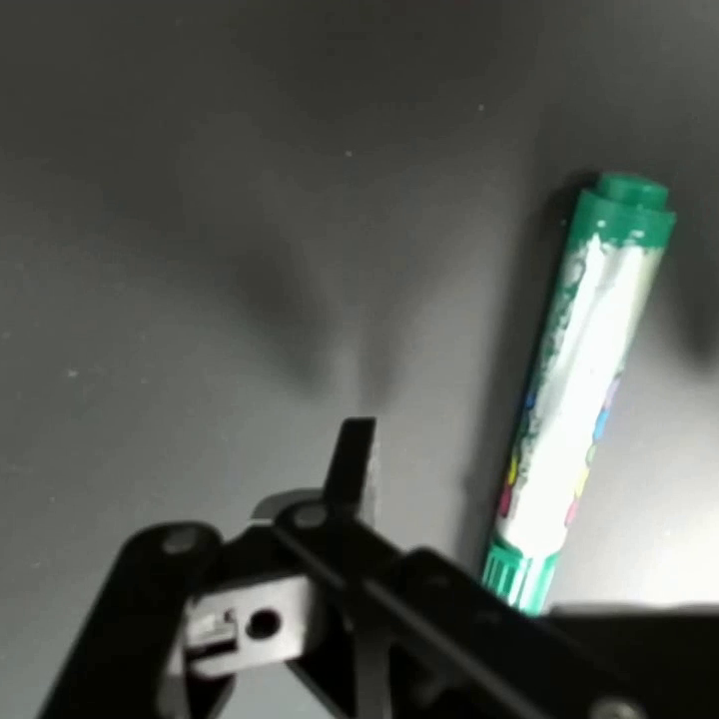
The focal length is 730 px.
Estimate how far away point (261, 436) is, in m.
0.175
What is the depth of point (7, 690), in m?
0.201
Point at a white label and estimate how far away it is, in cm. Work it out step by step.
Pixel: (578, 380)
Edge pixels: (540, 385), (603, 406)
Span in the image = sqrt((603 - 540)**2 + (406 - 385)**2) = 66 px
Real span ~ 1.4 cm
Depth = focal length * real span / span in the image = 730 * 1.4 / 66 = 15.5 cm
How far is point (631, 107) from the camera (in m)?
0.149
